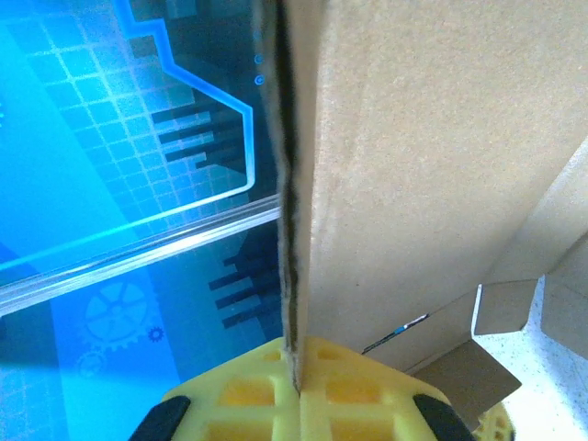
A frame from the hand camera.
- viewer distance to pixel (155,163): 599 mm.
- pixel (82,299) camera distance: 710 mm.
- estimated depth of pixel (231,220): 796 mm.
- lens-to-pixel (65,16) distance: 379 mm.
- greater camera distance (pixel (147,131), pixel (226,20)): Pixel (147,131).
- pixel (38,306) camera distance: 695 mm.
